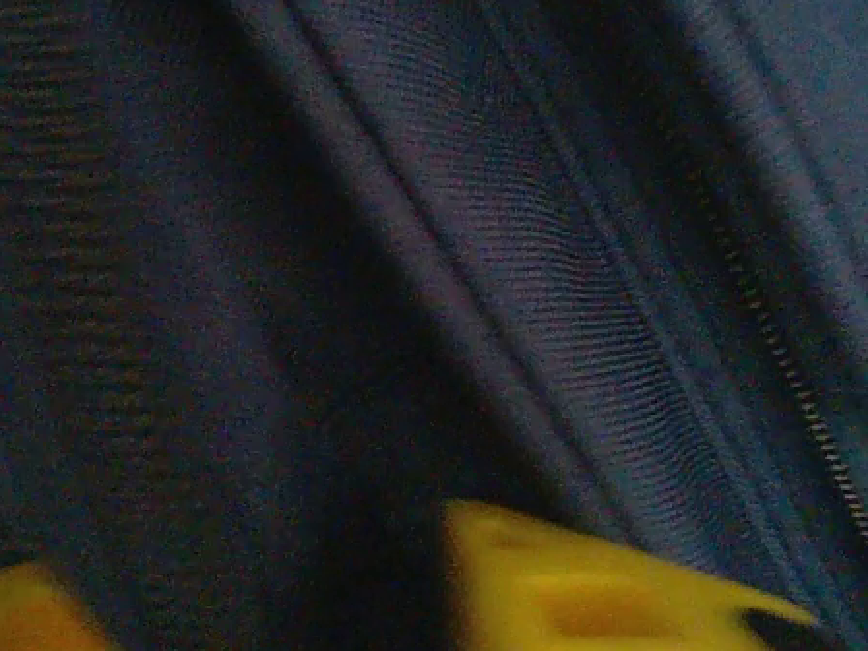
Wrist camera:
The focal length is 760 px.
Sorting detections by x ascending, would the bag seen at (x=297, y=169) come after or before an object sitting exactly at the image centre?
Before.
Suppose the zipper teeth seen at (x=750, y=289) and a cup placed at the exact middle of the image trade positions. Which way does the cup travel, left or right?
Right.
